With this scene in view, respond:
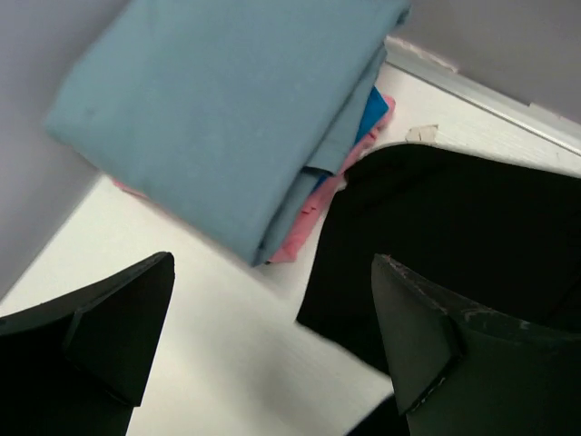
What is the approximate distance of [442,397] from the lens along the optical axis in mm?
82

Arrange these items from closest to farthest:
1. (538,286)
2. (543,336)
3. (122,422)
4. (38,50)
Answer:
1. (543,336)
2. (122,422)
3. (538,286)
4. (38,50)

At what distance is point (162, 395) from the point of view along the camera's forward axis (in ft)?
1.065

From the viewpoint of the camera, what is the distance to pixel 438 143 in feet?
1.074

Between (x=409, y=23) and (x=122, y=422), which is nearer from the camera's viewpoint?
(x=122, y=422)

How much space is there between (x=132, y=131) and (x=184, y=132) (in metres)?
0.047

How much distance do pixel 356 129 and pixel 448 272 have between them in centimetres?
14.2

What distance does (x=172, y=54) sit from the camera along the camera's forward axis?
0.954 ft

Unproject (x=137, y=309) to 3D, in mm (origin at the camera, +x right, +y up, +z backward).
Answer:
(-47, -28, -115)

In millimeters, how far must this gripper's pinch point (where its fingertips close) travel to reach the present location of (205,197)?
111

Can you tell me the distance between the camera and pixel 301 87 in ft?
0.822

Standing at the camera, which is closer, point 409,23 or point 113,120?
point 113,120

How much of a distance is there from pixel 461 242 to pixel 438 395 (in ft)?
0.785

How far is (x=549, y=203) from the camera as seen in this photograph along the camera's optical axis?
0.941 ft

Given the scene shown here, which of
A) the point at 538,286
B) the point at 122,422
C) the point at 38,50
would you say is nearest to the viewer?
the point at 122,422

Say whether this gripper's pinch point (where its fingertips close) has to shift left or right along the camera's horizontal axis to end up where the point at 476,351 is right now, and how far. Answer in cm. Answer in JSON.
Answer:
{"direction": "right", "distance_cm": 4.2}

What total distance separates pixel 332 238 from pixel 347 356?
0.335 feet

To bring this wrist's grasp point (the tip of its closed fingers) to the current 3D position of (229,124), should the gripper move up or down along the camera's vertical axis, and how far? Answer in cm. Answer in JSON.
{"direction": "up", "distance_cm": 8.6}

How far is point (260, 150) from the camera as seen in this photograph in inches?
9.55

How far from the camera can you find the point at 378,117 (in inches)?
11.61

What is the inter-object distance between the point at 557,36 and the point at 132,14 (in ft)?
1.169

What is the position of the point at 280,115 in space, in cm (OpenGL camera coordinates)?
(-0.2, 7.3, -24.7)

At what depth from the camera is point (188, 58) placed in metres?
0.284

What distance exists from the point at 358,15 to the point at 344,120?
8.3 cm

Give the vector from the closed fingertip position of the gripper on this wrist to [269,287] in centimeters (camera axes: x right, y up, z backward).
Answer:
(-0.8, -4.4, -17.9)

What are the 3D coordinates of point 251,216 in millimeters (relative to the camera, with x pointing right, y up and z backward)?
(-21, 3, -230)

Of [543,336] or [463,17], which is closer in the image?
[543,336]
